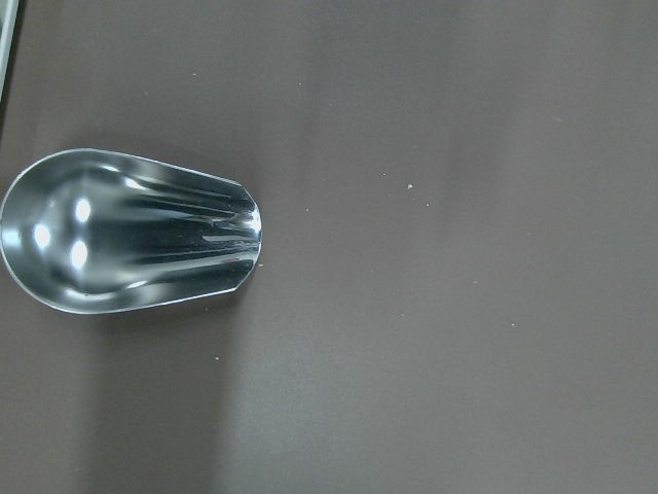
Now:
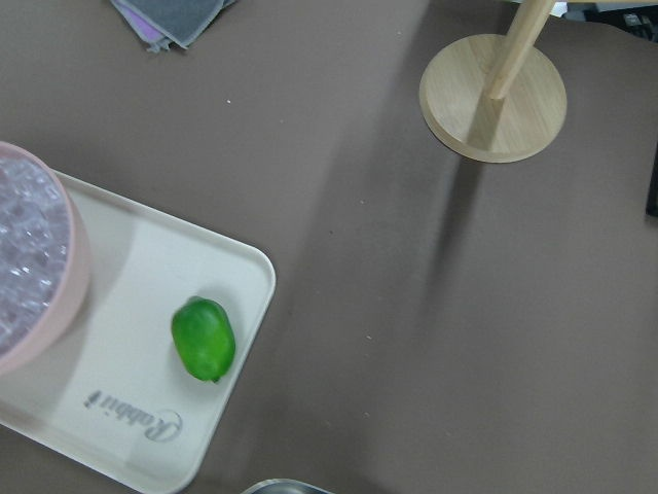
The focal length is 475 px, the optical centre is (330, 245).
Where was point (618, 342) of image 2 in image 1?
out of view
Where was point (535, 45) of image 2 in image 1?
out of view
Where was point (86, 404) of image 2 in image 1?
out of view
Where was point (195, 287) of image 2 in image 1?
out of view
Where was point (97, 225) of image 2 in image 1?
out of view
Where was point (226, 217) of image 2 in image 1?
out of view
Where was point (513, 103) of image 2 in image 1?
out of view
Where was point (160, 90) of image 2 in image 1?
out of view
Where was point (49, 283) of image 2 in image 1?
out of view
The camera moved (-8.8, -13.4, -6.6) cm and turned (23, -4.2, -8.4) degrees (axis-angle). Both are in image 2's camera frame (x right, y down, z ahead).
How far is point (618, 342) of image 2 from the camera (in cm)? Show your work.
In image 1: out of view, so can't triangulate
Estimated depth ≈ 41.7 cm
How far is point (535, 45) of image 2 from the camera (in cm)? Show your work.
In image 1: out of view, so can't triangulate
Estimated depth ≈ 51.4 cm
